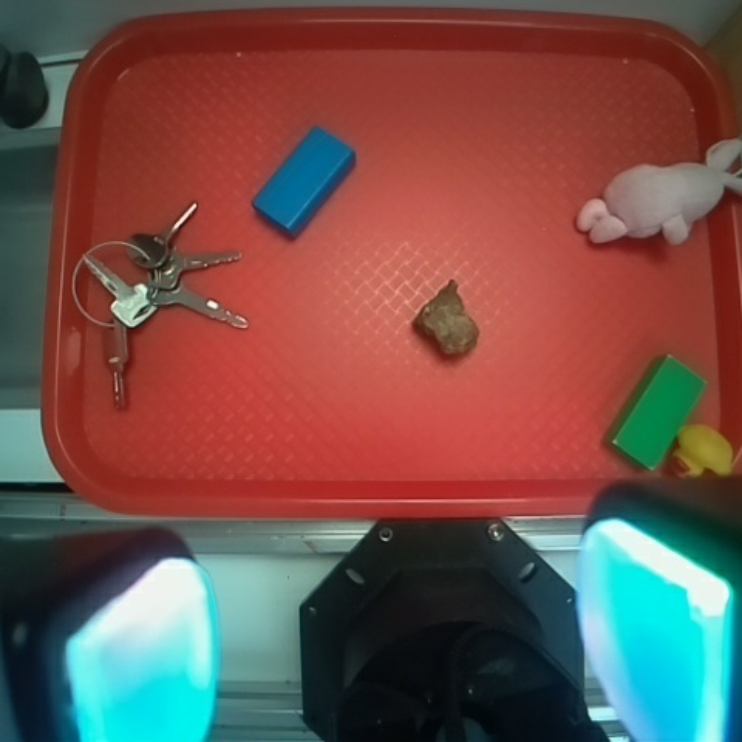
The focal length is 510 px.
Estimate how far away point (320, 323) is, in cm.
29.9
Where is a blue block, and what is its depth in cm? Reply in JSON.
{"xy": [303, 181], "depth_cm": 29.3}
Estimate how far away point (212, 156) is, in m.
0.306
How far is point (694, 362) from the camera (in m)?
0.305
